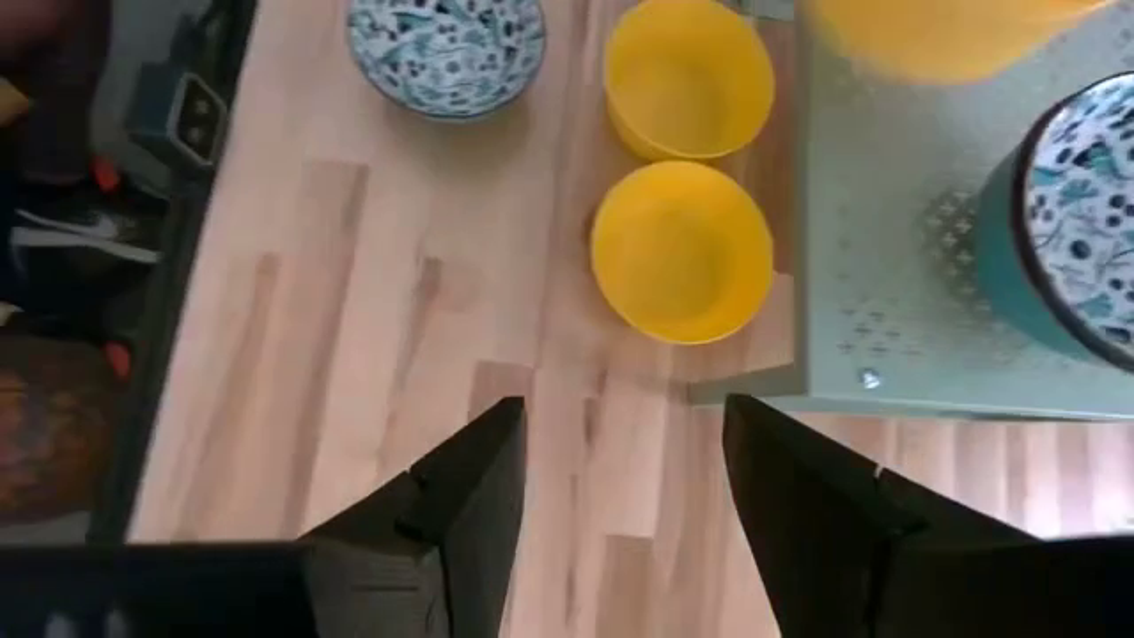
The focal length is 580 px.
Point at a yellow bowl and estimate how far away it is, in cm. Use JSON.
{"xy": [679, 233], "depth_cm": 41.0}
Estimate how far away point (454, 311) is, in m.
0.382
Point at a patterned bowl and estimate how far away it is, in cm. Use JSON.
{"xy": [447, 52], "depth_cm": 40.0}
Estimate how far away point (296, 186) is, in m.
0.381
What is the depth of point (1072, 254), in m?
0.243
